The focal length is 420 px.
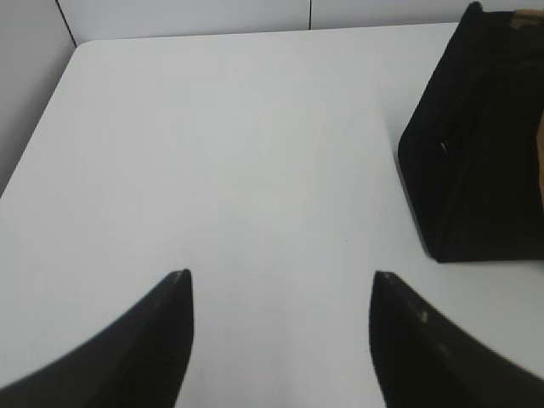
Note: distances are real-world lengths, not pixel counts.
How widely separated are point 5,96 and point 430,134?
20.60 inches

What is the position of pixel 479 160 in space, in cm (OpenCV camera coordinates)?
(16.5, -2.4, 33.4)

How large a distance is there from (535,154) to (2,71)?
60.8cm

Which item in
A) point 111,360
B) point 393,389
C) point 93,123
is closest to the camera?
point 111,360

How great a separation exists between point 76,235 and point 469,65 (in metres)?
0.405

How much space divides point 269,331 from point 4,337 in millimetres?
234

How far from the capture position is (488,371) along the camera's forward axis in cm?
7.4

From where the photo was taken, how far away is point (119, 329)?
0.285ft

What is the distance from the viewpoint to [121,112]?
58.7 centimetres

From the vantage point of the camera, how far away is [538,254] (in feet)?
1.312

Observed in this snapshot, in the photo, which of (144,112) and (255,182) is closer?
(255,182)

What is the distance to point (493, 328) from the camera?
370 millimetres

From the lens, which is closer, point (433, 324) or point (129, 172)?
point (433, 324)

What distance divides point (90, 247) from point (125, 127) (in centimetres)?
19.4

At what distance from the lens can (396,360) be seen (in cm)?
9.9

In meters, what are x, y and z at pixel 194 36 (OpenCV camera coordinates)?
(-0.135, -0.266, 0.731)

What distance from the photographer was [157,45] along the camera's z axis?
71.0 cm

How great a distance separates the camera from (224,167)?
0.512 meters

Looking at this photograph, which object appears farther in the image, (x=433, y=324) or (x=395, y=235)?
(x=395, y=235)

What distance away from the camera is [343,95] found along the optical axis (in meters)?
0.612

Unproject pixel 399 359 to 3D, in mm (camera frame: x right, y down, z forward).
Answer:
(29, 39, 98)

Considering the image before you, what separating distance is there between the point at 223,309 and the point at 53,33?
0.549m

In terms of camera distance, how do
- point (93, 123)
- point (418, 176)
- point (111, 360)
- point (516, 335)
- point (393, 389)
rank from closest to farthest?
point (111, 360)
point (393, 389)
point (516, 335)
point (418, 176)
point (93, 123)
